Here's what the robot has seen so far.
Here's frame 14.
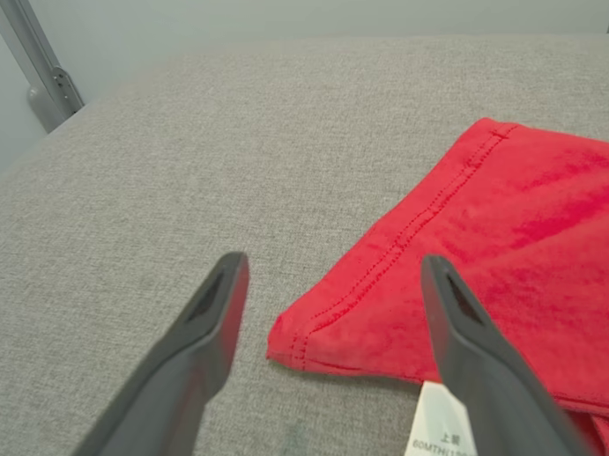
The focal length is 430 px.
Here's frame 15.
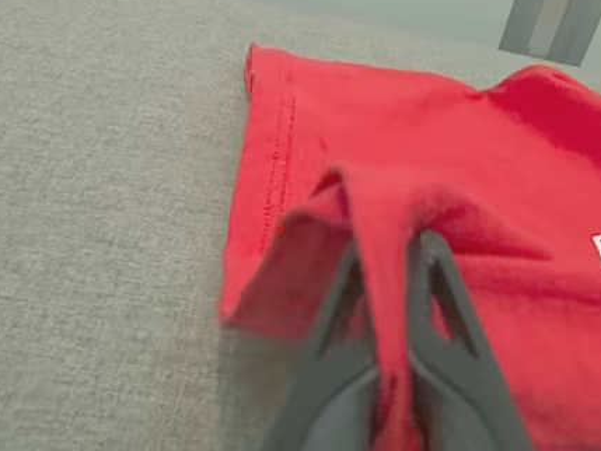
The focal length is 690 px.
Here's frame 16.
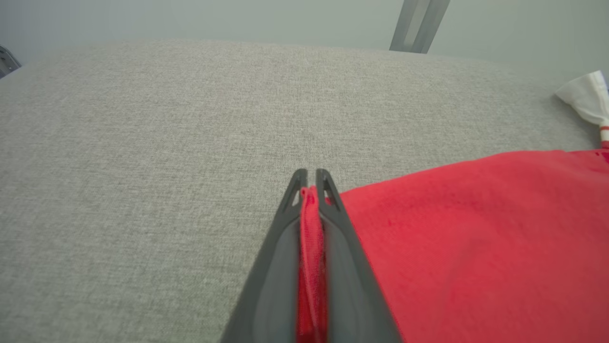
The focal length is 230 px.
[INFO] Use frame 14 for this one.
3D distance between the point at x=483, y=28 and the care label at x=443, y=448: 670 mm
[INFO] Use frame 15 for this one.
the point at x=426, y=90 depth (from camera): 331 mm
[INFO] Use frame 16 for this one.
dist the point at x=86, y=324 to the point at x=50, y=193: 83 mm
